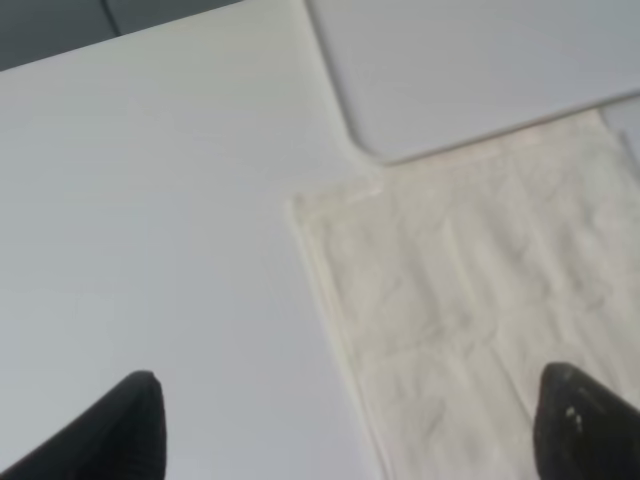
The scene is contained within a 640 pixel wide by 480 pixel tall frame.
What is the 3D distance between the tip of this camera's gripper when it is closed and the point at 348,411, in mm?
279

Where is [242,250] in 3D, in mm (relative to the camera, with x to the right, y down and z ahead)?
(-61, 5, 442)

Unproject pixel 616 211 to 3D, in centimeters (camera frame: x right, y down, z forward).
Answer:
(20.8, -2.3, 43.8)

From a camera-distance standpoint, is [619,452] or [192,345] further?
[192,345]

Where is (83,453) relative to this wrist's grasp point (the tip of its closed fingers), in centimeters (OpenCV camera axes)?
(-3.9, 0.1, -3.4)

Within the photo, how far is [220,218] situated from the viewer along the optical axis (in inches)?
17.85

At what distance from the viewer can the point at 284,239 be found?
444 mm

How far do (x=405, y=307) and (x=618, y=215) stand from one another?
0.169 meters

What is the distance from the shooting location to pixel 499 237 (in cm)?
43.1

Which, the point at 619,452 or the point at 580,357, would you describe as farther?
the point at 580,357

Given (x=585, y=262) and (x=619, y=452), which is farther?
(x=585, y=262)

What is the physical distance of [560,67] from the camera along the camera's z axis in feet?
1.625

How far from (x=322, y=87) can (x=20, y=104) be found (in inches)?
9.74

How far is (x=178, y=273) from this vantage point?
17.17 inches

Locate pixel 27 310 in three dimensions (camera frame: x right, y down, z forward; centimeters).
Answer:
(-20.8, 4.7, 42.7)

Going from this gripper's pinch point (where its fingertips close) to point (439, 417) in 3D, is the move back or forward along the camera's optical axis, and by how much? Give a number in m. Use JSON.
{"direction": "forward", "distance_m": 0.260}

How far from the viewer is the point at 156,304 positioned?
1.399 feet

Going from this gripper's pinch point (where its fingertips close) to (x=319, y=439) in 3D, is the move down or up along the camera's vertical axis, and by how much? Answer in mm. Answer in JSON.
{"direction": "down", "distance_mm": 94}

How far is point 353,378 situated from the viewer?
1.304 feet

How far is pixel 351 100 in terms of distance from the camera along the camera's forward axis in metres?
0.488

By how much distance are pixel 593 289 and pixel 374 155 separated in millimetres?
182

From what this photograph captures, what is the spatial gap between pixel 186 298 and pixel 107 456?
33.9 centimetres

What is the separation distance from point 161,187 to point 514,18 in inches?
12.82

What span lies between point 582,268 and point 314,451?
218 mm

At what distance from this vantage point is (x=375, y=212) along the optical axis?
44.6 centimetres
